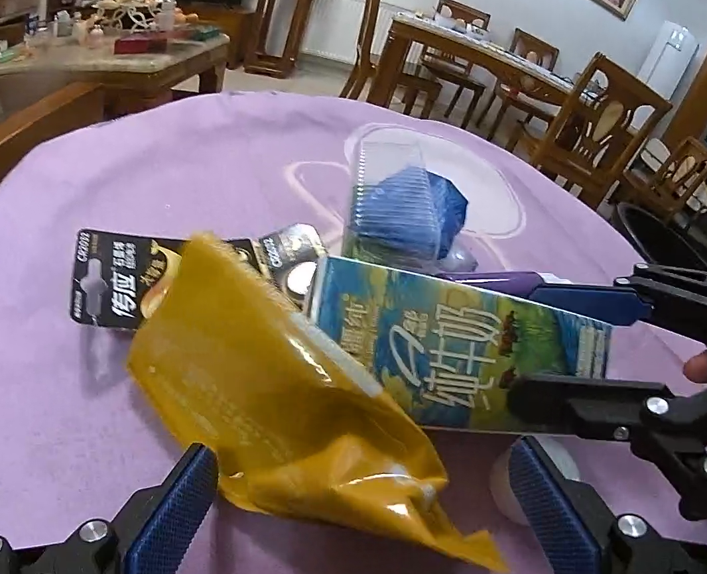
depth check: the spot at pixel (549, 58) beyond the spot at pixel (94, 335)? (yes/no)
Yes

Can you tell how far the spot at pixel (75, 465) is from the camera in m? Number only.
0.102

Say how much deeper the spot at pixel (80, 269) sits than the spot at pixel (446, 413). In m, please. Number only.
0.020

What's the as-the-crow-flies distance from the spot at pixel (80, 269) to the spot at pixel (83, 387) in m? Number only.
0.044

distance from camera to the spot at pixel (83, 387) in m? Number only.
0.123

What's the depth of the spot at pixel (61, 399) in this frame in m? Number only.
0.116

